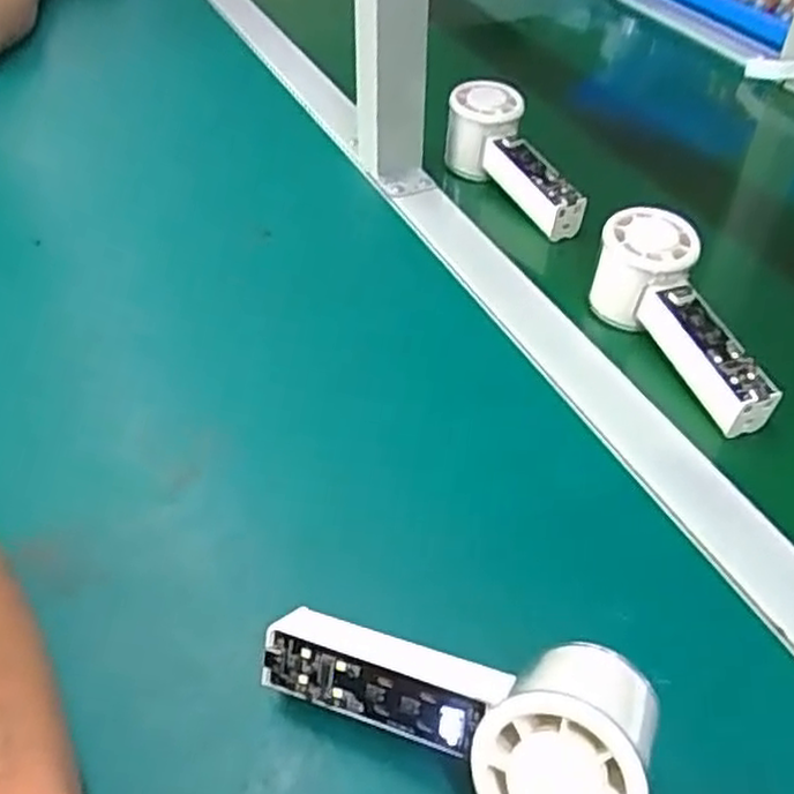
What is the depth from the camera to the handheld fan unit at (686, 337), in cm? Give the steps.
Opposite edges: (601, 230), (781, 399)
Physical size across the view ≈ 14.6 cm
Size in the image = √((781 - 601)² + (399 - 230)²) = 247 px
Focal length ≈ 820 px
Distance = focal length × physical size / size in the image = 820 × 14.6 / 247 = 48.5 cm
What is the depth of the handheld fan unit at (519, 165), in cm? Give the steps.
Opposite edges: (456, 85), (554, 242)
Physical size across the view ≈ 13.9 cm
Size in the image = √((554 - 456)² + (242 - 85)²) = 185 px
Distance = focal length × physical size / size in the image = 820 × 13.9 / 185 = 61.6 cm
